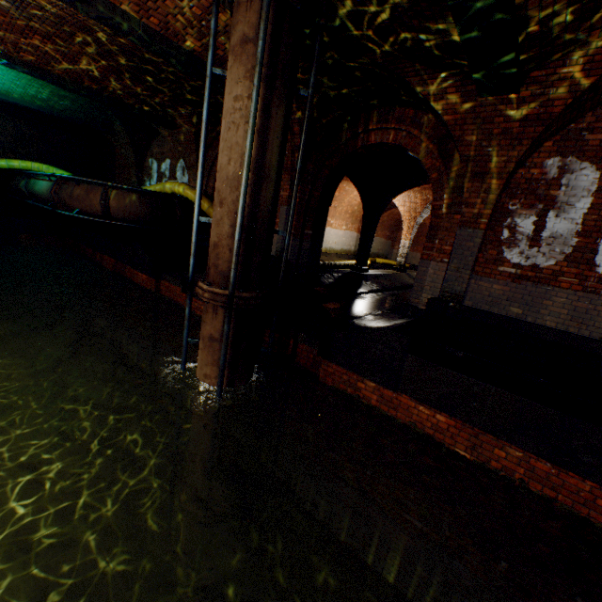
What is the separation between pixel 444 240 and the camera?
6484mm

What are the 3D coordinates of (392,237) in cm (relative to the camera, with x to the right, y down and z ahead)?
(836, -578, 2742)

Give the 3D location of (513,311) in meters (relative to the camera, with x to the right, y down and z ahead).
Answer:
(4.17, 0.21, 5.91)

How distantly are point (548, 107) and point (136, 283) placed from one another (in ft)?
38.6

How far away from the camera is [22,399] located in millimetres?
9898

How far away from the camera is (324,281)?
10328mm

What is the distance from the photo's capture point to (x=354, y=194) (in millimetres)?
18562

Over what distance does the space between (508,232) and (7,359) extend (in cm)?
1715

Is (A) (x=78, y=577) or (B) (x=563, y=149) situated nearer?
(B) (x=563, y=149)

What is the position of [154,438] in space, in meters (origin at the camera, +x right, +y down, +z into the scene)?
(-4.18, 3.94, 8.61)

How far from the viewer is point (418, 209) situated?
16.1m

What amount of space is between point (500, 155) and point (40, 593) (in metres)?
11.4

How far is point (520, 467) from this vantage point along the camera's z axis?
4148 millimetres

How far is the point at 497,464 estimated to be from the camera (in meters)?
4.32

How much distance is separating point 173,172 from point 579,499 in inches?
595

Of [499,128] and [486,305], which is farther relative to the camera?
[486,305]

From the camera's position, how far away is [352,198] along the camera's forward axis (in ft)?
62.6

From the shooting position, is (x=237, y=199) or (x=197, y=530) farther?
(x=197, y=530)

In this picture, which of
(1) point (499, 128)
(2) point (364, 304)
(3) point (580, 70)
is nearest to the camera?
(3) point (580, 70)

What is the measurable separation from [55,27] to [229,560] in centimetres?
1139

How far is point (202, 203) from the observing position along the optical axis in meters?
9.89

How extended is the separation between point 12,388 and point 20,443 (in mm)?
3167

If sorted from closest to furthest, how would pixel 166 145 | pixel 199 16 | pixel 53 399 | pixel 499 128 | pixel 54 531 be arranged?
pixel 199 16, pixel 499 128, pixel 54 531, pixel 53 399, pixel 166 145
